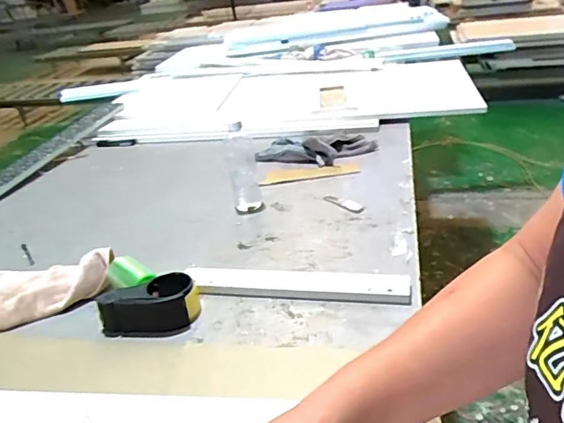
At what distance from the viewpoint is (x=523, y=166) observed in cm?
245.1

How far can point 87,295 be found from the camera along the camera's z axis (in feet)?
2.710

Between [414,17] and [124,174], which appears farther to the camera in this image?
[414,17]

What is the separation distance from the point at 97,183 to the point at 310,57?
976 millimetres

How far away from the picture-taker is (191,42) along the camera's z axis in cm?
253.7

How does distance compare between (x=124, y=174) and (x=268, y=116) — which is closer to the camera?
(x=124, y=174)

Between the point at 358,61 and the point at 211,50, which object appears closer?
the point at 358,61

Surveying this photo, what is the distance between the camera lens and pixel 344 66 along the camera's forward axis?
5.800 feet

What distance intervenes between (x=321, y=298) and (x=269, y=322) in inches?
3.63

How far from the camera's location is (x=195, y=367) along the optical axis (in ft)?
2.218

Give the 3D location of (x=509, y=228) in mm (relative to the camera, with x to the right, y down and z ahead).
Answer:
(938, 71, 2020)

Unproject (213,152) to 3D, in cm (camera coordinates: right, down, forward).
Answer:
(-18.6, -16.0, 131.4)

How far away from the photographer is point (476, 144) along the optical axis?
2.742 metres

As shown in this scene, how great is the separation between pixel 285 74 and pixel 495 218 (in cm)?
109.5

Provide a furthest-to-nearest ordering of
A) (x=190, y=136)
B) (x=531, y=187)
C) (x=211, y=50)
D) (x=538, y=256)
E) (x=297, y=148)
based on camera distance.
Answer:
(x=531, y=187) → (x=211, y=50) → (x=190, y=136) → (x=297, y=148) → (x=538, y=256)

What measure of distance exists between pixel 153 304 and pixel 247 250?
0.775ft

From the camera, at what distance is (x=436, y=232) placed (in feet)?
6.860

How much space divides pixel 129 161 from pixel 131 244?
0.478 meters

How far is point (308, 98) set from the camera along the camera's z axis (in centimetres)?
182.1

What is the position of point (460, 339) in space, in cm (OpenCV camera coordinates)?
(12.0, 8.6, 33.1)

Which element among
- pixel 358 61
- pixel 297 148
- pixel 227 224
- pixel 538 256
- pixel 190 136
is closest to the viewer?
pixel 538 256

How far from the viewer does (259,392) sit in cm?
63.8

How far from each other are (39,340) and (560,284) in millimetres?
737
